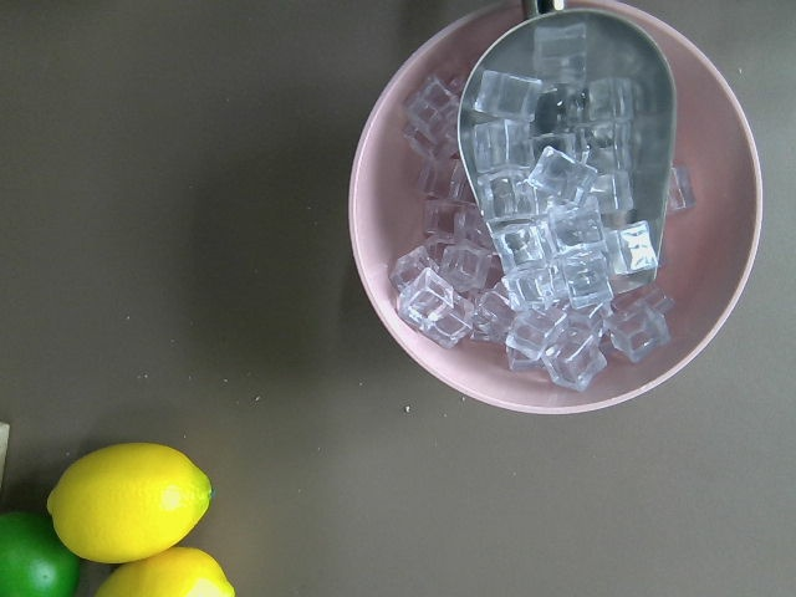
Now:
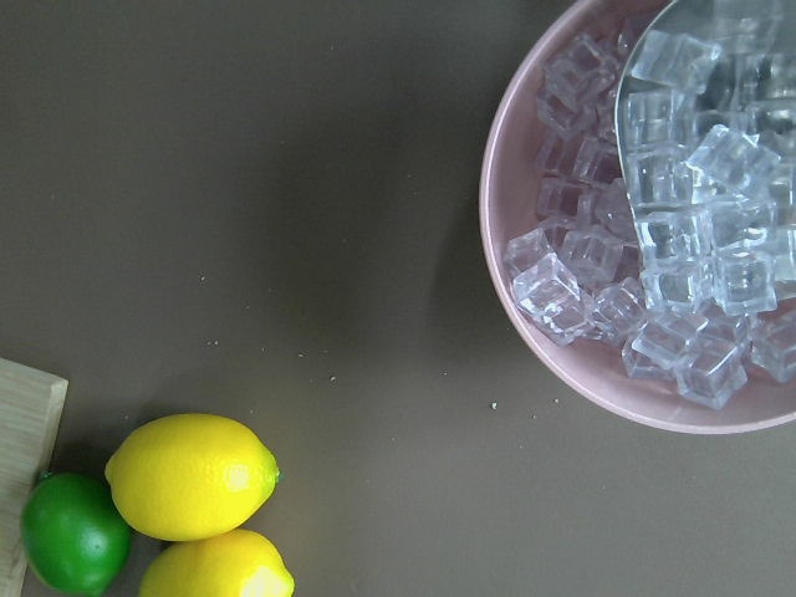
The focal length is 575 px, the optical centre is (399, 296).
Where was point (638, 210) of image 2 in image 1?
[494, 224]
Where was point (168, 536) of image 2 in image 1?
[109, 559]
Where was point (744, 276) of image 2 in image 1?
[585, 274]
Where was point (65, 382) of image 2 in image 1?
[6, 426]
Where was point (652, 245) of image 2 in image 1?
[510, 253]
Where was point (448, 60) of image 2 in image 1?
[334, 101]
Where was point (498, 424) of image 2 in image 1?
[413, 425]
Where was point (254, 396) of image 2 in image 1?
[186, 421]
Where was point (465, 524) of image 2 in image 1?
[393, 520]
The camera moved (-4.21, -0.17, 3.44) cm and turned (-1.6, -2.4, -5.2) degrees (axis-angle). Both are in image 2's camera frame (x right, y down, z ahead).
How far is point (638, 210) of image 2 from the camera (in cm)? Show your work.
In image 1: (494, 224)
Lens distortion: small
Without the rotation = (494, 224) rotated by (1.6, 2.4, 5.2) degrees = (526, 217)
Shift in x = 526 - 638 = -112 px
Pixels from centre = 526 - 399 = 127 px
Depth = (focal length * move right - pixels from centre * move ahead) / shift = (575 * (-4.21) - 127 * 3.44) / (-112) = (-2420.75 - 436.88) / (-112) = -2857.63 / (-112) = 25.5 cm
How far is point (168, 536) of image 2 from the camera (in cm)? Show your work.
In image 1: (109, 559)
Lens distortion: small
Without the rotation = (109, 559) rotated by (1.6, 2.4, 5.2) degrees = (121, 509)
Shift in x = 121 - 168 = -47 px
Pixels from centre = 121 - 399 = -278 px
Depth = (focal length * move right - pixels from centre * move ahead) / shift = (575 * (-4.21) - (-278) * 3.44) / (-47) = (-2420.75 - (-956.32)) / (-47) = -1464.43 / (-47) = 31.2 cm
